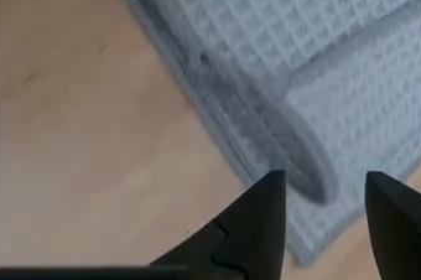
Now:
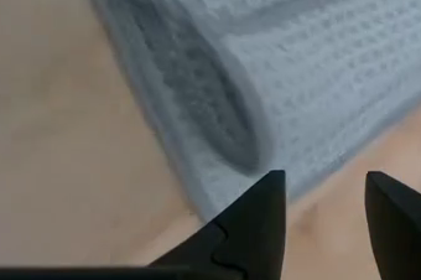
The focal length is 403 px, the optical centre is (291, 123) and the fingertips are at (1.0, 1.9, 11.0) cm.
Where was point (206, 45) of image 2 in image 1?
[269, 103]
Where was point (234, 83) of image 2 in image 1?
[297, 133]
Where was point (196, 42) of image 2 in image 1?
[261, 100]
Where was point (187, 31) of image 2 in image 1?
[253, 93]
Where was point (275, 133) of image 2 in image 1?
[337, 172]
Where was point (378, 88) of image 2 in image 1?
out of view
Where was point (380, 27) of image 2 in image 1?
out of view
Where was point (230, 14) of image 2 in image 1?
[288, 67]
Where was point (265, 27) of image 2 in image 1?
[320, 74]
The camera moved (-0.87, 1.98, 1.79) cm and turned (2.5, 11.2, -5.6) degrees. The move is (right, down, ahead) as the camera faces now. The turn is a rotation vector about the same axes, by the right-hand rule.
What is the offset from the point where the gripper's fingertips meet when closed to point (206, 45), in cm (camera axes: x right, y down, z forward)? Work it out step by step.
In image 1: (269, 103)
Lens distortion: small
With the camera's turn undone = (269, 103) rotated by (-2.5, -11.2, 5.6) degrees = (190, 114)
Parallax in y = 114 - 45 = 69 px
Pixels from centre = 114 - 123 = -9 px
Depth = (focal length * move down - pixels from centre * move ahead) / parallax = (403 * 1.98 - (-9) * 1.79) / 69 = (797.94 - (-16.11)) / 69 = 814.05 / 69 = 11.8 cm
Right of the camera = (x - centre x) * depth / focal length = (206 - 291) * 11.8 / 403 = -2.5 cm
Down from the camera = (y - centre y) * depth / focal length = (45 - 123) * 11.8 / 403 = -2.3 cm
Offset = (right, down, depth) - fingertips = (-2.5, -2.3, 11.8) - (1.0, 1.9, 11.0) = (-3.5, -4.2, 0.8) cm
If I closed now, would that point be between the fingertips? no
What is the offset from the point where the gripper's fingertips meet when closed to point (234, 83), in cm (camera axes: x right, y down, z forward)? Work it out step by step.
In image 1: (297, 133)
Lens distortion: small
With the camera's turn undone = (297, 133) rotated by (-2.5, -11.2, 5.6) degrees = (216, 148)
Parallax in y = 148 - 83 = 65 px
Pixels from centre = 148 - 123 = 25 px
Depth = (focal length * move down - pixels from centre * move ahead) / parallax = (403 * 1.98 - 25 * 1.79) / 65 = (797.94 - 44.75) / 65 = 753.19 / 65 = 11.6 cm
Right of the camera = (x - centre x) * depth / focal length = (234 - 291) * 11.6 / 403 = -1.6 cm
Down from the camera = (y - centre y) * depth / focal length = (83 - 123) * 11.6 / 403 = -1.2 cm
Offset = (right, down, depth) - fingertips = (-1.6, -1.2, 11.6) - (1.0, 1.9, 11.0) = (-2.6, -3.1, 0.6) cm
If I closed now, would that point be between the fingertips? no
